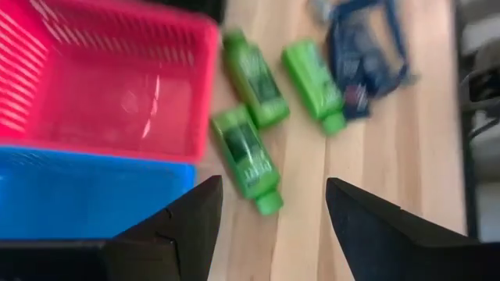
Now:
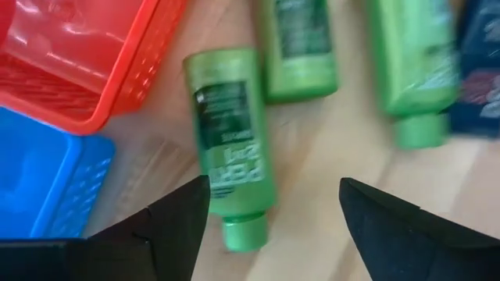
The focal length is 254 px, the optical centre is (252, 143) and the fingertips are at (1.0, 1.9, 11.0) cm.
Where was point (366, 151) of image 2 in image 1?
[313, 141]
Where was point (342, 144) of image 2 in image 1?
[301, 140]
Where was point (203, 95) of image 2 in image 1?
[226, 135]
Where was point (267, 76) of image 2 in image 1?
[254, 116]
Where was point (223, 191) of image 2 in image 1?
[253, 181]
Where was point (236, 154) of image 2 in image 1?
[254, 159]
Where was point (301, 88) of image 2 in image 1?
[273, 117]
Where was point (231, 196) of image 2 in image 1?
[258, 183]
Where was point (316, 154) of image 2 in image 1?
[290, 149]
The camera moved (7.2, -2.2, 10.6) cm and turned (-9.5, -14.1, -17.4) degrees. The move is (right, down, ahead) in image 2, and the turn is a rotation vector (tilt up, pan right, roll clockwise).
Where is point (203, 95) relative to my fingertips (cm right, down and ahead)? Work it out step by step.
Same point in image 1: (226, 135)
Lens distortion: small
Corrected for the turn = (226, 135) rotated by (9.5, 14.1, 17.4) degrees = (298, 94)
Parallax in x = 298 - 203 = 95 px
Pixels from centre = 298 - 252 = 46 px
Depth = (focal length * move right - pixels from centre * move ahead) / parallax = (254 * 7.2 - 46 * 10.6) / 95 = (1828.8 - 487.6) / 95 = 1341.2 / 95 = 14.1 cm
Right of the camera = (x - centre x) * depth / focal length = (203 - 252) * 14.1 / 254 = -2.7 cm
Down from the camera = (y - centre y) * depth / focal length = (95 - 143) * 14.1 / 254 = -2.7 cm
From the fingertips = (right, down, depth) - fingertips = (-2.7, -2.7, 14.1) - (1.0, 1.9, 11.0) = (-3.7, -4.6, 3.1) cm
Between the fingers? no
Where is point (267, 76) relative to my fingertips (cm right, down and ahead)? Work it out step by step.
Same point in image 1: (254, 116)
Lens distortion: small
Corrected for the turn = (254, 116) rotated by (9.5, 14.1, 17.4) degrees = (334, 83)
Parallax in x = 334 - 267 = 67 px
Pixels from centre = 334 - 252 = 82 px
Depth = (focal length * move right - pixels from centre * move ahead) / parallax = (254 * 7.2 - 82 * 10.6) / 67 = (1828.8 - 869.2) / 67 = 959.6 / 67 = 14.3 cm
Right of the camera = (x - centre x) * depth / focal length = (267 - 252) * 14.3 / 254 = 0.8 cm
Down from the camera = (y - centre y) * depth / focal length = (76 - 143) * 14.3 / 254 = -3.8 cm
From the fingertips = (right, down, depth) - fingertips = (0.8, -3.8, 14.3) - (1.0, 1.9, 11.0) = (-0.2, -5.7, 3.3) cm
Between the fingers? no
